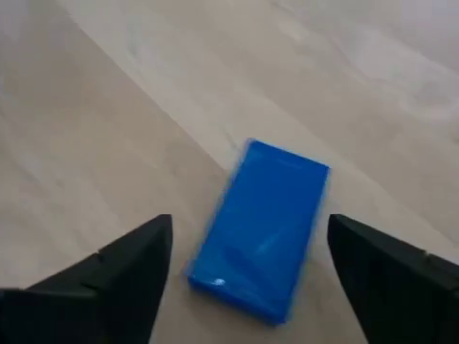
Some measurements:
The gripper needs to line up with the blue block near [263, 227]; what side-to-side move does that take?
Right: 0.5 cm

Let me know the depth of the blue block near [263, 227].
11.1 cm

